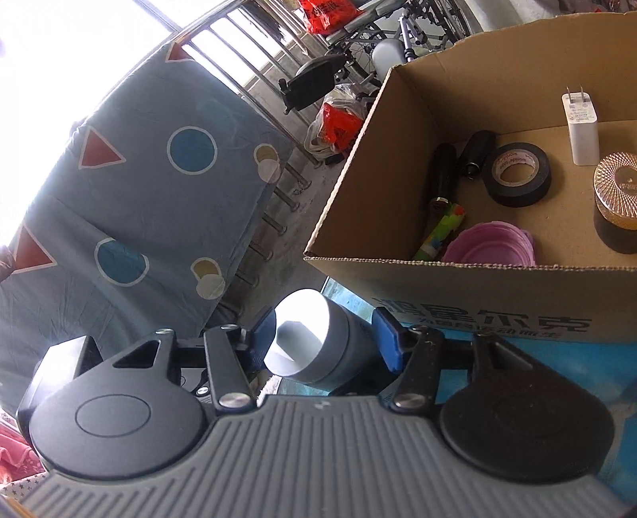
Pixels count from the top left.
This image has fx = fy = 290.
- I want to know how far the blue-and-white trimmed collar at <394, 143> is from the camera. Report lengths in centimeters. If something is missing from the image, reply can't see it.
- can't see it
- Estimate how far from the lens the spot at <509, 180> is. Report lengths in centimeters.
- 22.7 cm.
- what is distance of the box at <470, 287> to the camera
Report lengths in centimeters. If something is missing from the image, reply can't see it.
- 12.6 cm.
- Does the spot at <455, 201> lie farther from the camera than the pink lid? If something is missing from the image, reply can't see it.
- Yes.
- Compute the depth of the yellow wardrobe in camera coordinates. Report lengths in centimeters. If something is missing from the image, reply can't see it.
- can't see it
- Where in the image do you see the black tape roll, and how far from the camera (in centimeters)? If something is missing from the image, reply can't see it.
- <518, 175>, 22.1 cm
